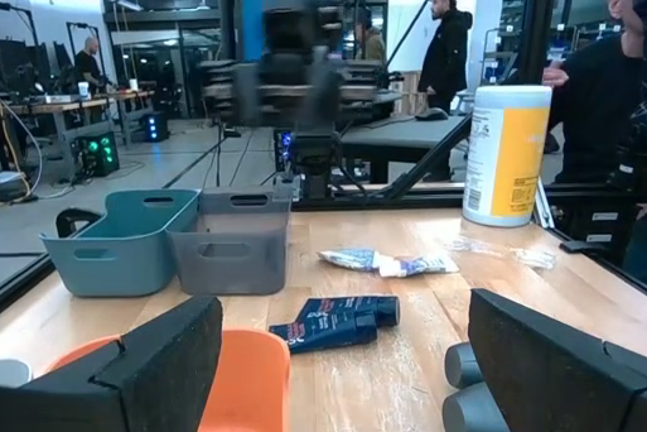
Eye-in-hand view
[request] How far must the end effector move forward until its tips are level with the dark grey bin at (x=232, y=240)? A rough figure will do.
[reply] About 32 centimetres.
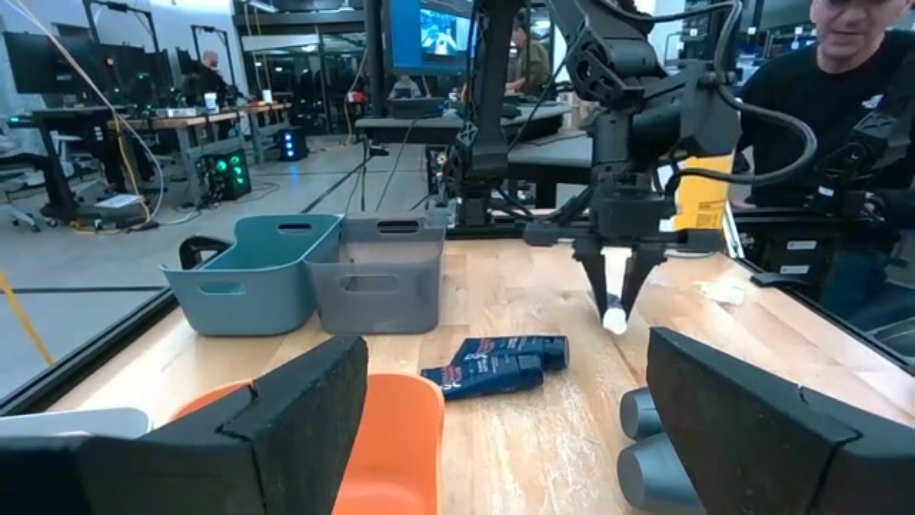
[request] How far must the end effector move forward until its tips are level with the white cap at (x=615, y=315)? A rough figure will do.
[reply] About 31 centimetres.
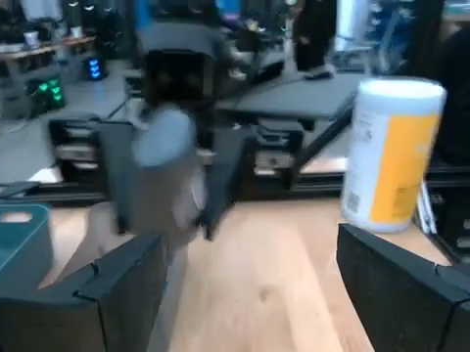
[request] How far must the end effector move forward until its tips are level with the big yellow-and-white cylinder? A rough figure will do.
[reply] About 31 centimetres.
